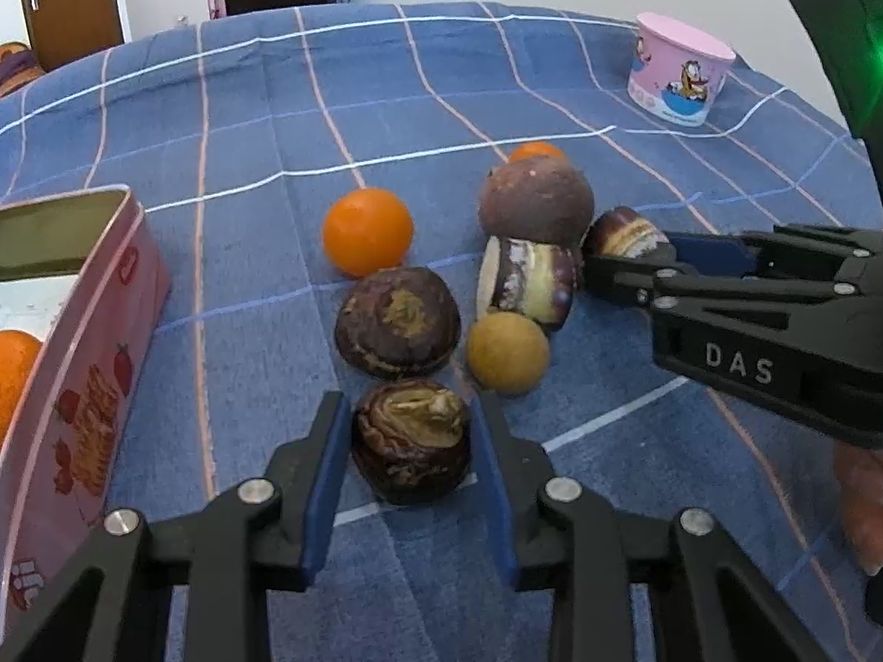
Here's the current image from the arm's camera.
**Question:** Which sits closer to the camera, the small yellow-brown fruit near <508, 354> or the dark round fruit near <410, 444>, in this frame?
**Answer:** the dark round fruit

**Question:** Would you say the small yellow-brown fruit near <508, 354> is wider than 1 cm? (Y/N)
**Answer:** Y

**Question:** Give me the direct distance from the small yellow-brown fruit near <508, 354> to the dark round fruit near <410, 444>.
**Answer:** around 4.4 cm

